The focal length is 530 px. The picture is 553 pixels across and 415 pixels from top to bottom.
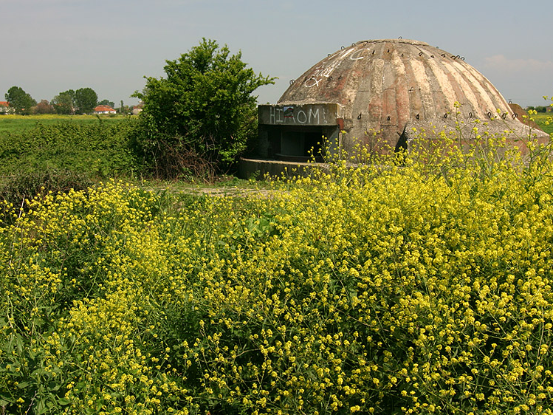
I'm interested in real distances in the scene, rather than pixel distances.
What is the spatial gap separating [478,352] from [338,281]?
3.57 feet

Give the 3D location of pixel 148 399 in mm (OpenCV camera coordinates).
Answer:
(-899, 1345, 3665)

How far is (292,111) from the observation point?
14868mm

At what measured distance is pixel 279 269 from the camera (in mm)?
4333

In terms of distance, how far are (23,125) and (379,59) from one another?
121ft

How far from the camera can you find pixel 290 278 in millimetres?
4240

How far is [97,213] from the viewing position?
21.6 ft

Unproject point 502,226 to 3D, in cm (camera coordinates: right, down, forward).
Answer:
(168, 14, 395)

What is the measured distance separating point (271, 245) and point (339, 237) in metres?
0.71

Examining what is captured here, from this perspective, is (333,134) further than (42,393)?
Yes

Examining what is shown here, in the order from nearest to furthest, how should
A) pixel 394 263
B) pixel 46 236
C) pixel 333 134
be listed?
pixel 394 263 < pixel 46 236 < pixel 333 134

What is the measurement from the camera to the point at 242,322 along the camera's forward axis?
394 cm

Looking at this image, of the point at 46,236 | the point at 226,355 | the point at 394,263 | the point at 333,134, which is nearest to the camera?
the point at 394,263

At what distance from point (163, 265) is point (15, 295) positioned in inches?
65.4

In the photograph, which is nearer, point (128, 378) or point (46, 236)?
point (128, 378)

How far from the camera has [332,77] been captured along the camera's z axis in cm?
1511

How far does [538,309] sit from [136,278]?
353cm

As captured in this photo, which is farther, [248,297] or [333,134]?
[333,134]

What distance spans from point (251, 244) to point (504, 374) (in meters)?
2.76

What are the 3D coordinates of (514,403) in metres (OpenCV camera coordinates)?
(1.43, 1.18, 3.19)

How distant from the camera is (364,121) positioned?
14.1 metres

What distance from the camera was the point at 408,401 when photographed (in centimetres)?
343

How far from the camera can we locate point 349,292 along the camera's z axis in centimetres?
379
